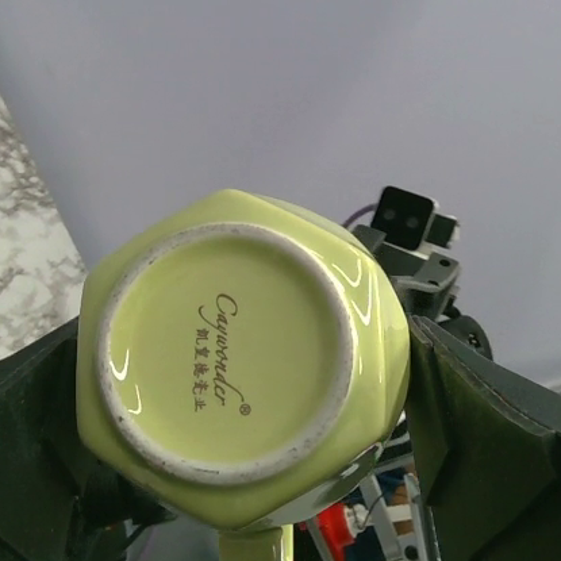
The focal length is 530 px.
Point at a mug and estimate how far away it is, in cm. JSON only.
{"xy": [244, 327], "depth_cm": 10.5}
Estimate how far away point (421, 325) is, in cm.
13.3
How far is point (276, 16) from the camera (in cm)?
76.4
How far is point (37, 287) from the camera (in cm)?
70.3
